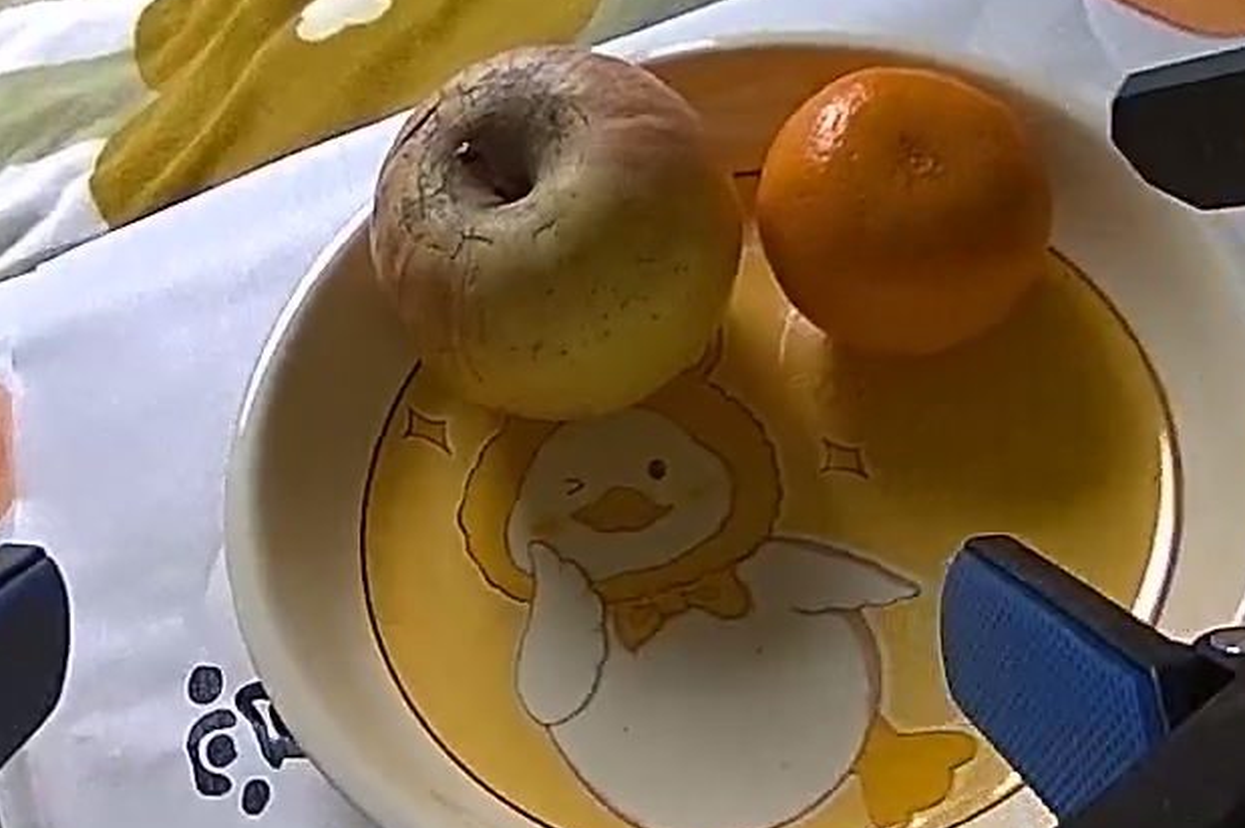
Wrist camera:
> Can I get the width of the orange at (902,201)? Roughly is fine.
Measured across, the orange at (902,201) comes to 6 cm.
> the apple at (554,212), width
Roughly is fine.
The apple at (554,212) measures 6 cm across.
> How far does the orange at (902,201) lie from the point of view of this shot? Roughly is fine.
The orange at (902,201) appears at a camera distance of 27 cm.
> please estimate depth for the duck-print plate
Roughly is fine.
In camera coordinates, the duck-print plate has a depth of 27 cm.
